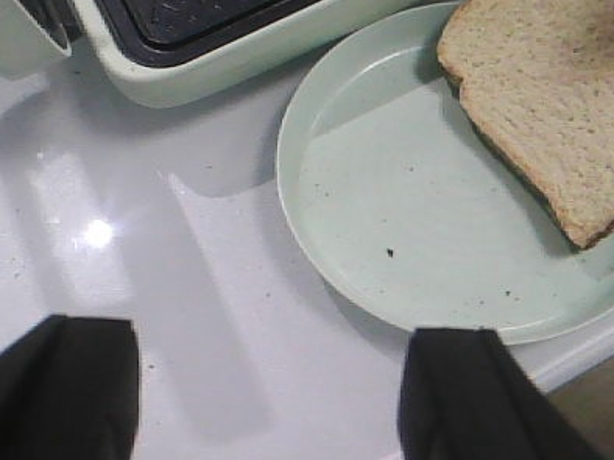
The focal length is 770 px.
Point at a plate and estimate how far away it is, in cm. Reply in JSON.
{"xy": [410, 219], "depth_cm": 37.7}
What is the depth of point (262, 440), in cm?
34.2
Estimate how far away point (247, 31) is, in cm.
36.7
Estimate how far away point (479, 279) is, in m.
0.360
